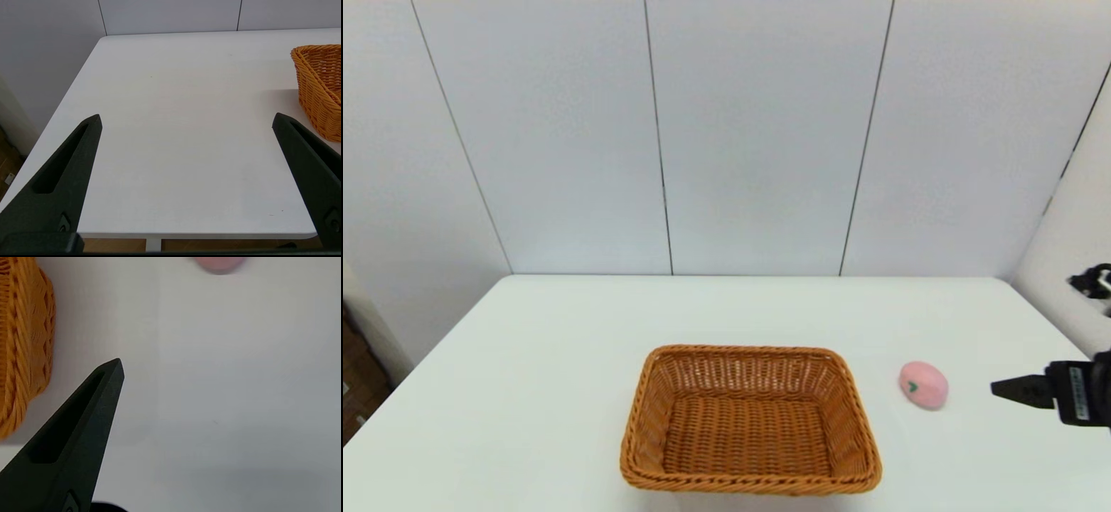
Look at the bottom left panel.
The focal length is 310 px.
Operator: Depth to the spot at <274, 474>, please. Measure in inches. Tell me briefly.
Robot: About 14.1 inches from the camera.
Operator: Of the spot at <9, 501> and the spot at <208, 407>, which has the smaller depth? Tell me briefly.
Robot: Looks like the spot at <9, 501>.
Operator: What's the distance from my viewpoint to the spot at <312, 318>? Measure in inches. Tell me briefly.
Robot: Depth: 14.4 inches.
